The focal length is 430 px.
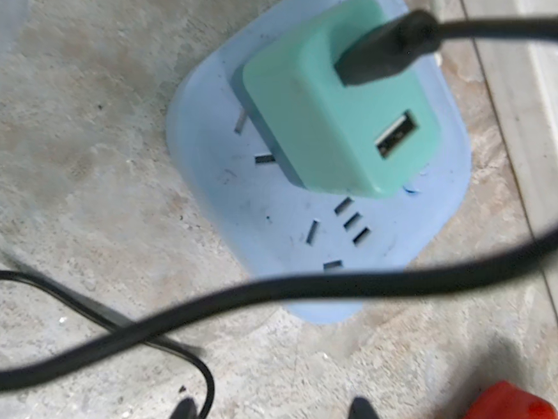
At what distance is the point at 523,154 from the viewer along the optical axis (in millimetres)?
206

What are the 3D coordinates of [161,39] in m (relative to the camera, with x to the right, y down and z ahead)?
(-0.041, -0.056, 0.145)

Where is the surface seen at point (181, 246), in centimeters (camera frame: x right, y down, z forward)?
(-3.6, 1.2, 15.7)

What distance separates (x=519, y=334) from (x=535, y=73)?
0.126 meters

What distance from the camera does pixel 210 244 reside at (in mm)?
161

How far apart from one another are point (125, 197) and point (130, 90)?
0.113ft

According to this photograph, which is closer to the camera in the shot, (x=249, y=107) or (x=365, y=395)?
(x=249, y=107)

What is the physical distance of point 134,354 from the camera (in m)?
0.155

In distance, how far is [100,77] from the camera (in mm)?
139

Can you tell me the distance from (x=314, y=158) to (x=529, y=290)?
0.596 feet

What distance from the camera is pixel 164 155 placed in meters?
0.151

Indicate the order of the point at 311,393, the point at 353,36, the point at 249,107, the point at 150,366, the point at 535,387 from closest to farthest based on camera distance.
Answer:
the point at 353,36
the point at 249,107
the point at 150,366
the point at 311,393
the point at 535,387

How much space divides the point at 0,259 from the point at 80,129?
0.148 feet

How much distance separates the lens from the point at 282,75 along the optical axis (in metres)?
0.091

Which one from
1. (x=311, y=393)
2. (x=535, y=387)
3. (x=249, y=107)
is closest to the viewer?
(x=249, y=107)

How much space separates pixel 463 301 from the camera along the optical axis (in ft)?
0.700

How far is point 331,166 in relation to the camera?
0.102 m

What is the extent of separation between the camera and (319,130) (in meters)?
0.096

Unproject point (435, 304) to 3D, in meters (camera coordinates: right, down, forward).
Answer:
(0.073, 0.040, 0.207)

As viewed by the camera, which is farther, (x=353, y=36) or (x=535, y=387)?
(x=535, y=387)

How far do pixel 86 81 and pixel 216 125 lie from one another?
1.93 inches

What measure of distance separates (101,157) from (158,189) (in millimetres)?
21

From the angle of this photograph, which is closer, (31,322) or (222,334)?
(31,322)
